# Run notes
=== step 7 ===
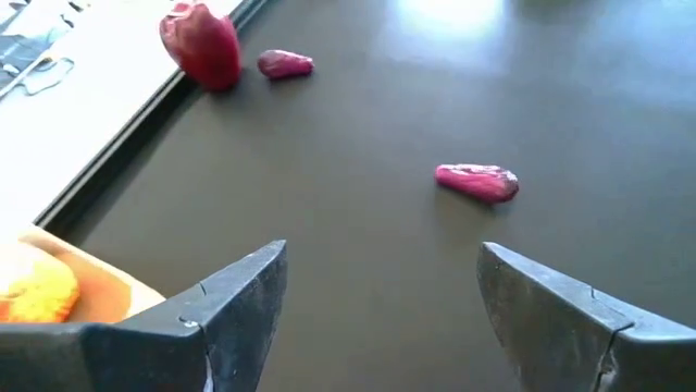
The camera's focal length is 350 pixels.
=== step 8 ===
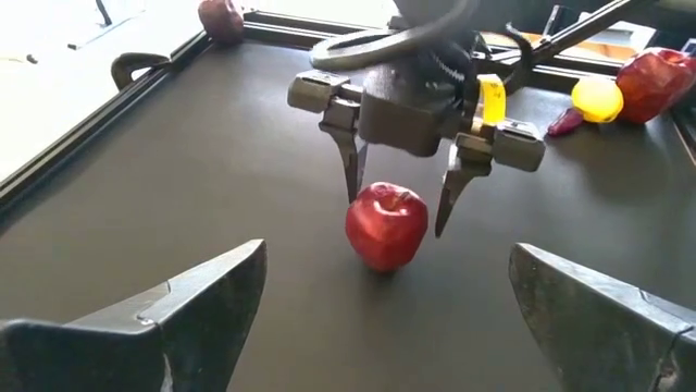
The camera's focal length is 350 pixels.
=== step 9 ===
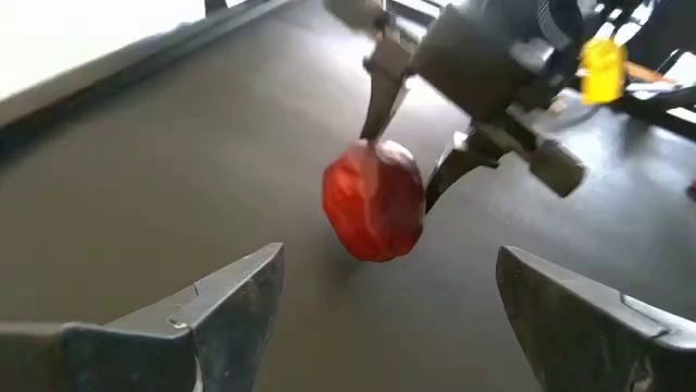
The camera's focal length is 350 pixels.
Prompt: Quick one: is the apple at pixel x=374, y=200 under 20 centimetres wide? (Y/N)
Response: Y

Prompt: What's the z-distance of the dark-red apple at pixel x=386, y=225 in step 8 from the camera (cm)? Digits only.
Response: 26.6

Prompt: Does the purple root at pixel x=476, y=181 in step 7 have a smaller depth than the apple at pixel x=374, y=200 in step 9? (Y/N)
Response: N

